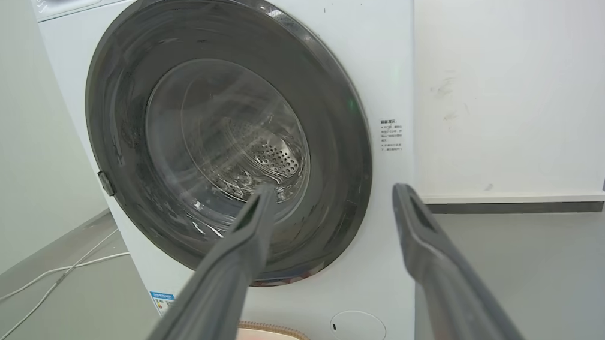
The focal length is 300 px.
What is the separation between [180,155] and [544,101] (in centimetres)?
104.6

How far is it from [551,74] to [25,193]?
1.81 m

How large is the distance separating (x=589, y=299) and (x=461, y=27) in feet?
2.68

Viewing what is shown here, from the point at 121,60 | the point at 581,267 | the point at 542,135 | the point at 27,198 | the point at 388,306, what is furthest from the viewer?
the point at 27,198

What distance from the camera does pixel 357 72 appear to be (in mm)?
398

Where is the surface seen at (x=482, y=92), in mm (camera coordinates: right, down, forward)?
(577, -250, 900)

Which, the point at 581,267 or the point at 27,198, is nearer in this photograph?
the point at 581,267

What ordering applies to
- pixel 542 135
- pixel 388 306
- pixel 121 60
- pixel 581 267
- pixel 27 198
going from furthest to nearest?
pixel 27 198 → pixel 542 135 → pixel 581 267 → pixel 388 306 → pixel 121 60

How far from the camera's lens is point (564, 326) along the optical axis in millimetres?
594

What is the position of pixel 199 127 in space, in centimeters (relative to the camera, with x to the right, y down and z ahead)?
(-18.4, -7.7, 54.9)

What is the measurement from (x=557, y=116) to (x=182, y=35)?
107.1 cm

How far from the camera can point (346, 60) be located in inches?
15.58

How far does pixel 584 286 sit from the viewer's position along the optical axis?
2.213 feet

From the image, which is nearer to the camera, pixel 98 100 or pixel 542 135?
pixel 98 100

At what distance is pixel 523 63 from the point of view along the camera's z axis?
0.84 m

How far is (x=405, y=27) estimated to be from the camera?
0.36m

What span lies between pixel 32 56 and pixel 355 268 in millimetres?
1366

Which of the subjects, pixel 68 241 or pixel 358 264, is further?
pixel 68 241

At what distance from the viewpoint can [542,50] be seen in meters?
0.81

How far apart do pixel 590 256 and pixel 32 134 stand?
6.227 ft

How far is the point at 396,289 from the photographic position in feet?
1.73

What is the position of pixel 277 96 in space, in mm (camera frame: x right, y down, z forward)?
(-38, -114, 461)

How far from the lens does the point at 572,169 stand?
0.90 metres
